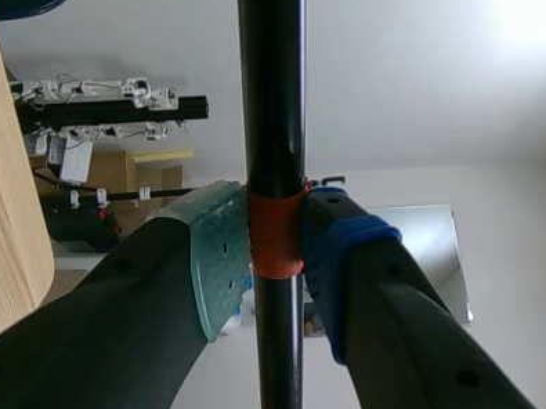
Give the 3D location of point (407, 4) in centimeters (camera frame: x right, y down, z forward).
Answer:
(43.0, -64.3, 168.8)

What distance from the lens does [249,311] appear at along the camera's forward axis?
249.4 centimetres

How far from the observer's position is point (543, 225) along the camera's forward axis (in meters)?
2.528

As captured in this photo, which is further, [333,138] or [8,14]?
[333,138]

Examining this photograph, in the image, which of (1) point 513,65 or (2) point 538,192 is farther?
(2) point 538,192

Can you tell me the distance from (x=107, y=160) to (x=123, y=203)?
20.8cm

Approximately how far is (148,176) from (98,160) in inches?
9.80

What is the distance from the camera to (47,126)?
6.320 ft

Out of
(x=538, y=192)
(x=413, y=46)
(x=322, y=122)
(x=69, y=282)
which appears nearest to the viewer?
(x=413, y=46)

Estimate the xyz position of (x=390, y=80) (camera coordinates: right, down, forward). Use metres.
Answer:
(0.453, -0.478, 2.046)

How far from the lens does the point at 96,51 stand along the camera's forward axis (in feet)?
6.249

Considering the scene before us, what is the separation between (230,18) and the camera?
1757 millimetres

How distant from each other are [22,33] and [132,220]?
90.4cm

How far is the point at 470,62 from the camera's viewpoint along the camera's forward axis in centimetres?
193.9

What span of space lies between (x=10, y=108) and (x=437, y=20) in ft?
4.886

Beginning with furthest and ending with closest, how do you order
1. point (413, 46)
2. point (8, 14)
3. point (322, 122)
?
point (322, 122) > point (413, 46) > point (8, 14)

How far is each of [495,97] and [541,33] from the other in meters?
0.383

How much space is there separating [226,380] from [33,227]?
1879 mm

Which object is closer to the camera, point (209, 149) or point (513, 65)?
point (513, 65)

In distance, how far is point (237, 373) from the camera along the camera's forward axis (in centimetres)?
240.5

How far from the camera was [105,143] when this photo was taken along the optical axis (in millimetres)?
2366

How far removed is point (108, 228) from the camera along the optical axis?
2335 mm

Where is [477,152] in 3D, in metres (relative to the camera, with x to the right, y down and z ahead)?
(1.000, -0.253, 2.561)
